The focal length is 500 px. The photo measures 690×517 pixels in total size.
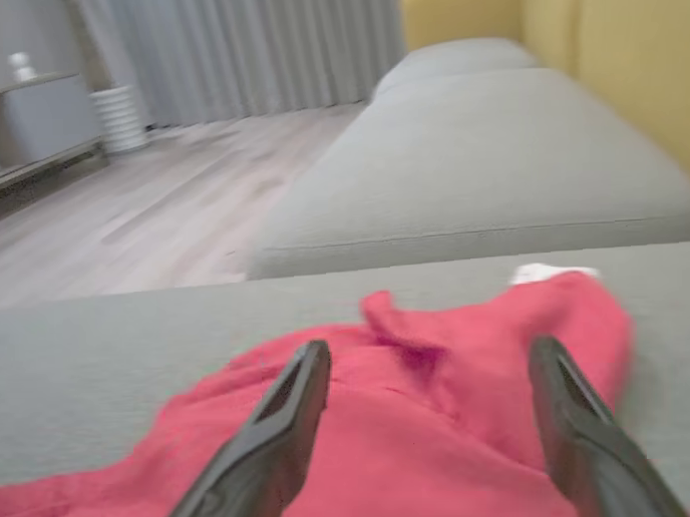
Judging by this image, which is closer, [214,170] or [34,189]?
[214,170]

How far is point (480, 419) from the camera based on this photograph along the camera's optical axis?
0.542ft

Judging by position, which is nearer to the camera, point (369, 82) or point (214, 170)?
point (214, 170)

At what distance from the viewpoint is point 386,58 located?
341.9 cm

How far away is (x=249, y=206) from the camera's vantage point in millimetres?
1877

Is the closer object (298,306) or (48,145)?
(298,306)

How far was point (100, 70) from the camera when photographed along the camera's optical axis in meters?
3.169

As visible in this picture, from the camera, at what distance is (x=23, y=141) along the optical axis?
8.164 feet

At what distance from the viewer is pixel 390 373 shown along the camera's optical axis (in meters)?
0.195

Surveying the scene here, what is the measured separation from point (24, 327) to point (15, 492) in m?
0.259

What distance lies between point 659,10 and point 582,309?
73.5 centimetres

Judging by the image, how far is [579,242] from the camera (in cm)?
50.4

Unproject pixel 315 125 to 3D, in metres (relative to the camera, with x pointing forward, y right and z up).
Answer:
(3.017, -0.158, 0.759)

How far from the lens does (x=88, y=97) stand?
2858mm

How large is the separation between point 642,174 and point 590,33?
0.829 m

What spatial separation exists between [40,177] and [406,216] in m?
3.068

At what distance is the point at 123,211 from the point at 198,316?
75.53 inches

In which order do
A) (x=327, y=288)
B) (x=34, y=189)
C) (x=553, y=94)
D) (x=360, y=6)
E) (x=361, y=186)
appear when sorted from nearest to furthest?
(x=327, y=288), (x=361, y=186), (x=553, y=94), (x=34, y=189), (x=360, y=6)

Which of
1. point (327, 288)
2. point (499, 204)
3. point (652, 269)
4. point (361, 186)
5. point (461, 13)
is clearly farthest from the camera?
point (461, 13)

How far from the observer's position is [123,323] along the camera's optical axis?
0.390 m

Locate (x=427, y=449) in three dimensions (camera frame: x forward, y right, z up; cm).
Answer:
(14.2, 2.4, -5.7)

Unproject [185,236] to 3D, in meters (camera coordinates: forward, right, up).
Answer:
(1.704, -0.505, 0.063)

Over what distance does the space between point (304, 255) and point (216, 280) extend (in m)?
0.824
